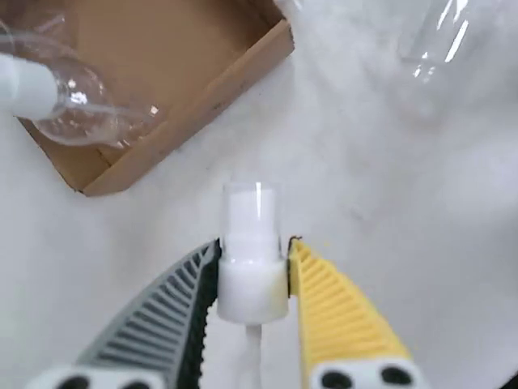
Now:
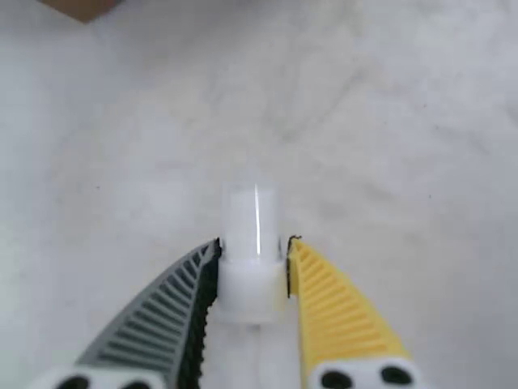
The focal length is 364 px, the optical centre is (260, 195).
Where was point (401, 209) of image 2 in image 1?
hidden
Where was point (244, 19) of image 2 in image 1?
[207, 176]
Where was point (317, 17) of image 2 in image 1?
[245, 173]
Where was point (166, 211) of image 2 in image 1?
hidden
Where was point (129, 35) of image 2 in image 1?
[146, 189]
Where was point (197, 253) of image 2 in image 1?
on the gripper
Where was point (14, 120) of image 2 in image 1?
[82, 241]
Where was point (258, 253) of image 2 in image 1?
moved
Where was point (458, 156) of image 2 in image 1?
[325, 236]
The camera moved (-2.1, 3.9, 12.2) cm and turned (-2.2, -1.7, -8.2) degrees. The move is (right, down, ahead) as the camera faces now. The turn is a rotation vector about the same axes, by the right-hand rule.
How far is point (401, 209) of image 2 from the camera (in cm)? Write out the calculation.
Match in image 1: hidden, so can't triangulate
Estimated depth ≈ 13.3 cm
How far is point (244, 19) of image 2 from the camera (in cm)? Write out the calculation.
Match in image 1: (207, 176)
Lens distortion: small
Without the rotation = (207, 176) rotated by (2.2, 1.7, 8.2) degrees = (222, 155)
Disparity in y = 155 - 19 = 136 px
Pixels from centre = 155 - 195 = -40 px
Depth = (focal length * move down - pixels from centre * move ahead) / disparity = (364 * 3.9 - (-40) * 12.2) / 136 = (1419.6 - (-488)) / 136 = 1907.6 / 136 = 14.0 cm
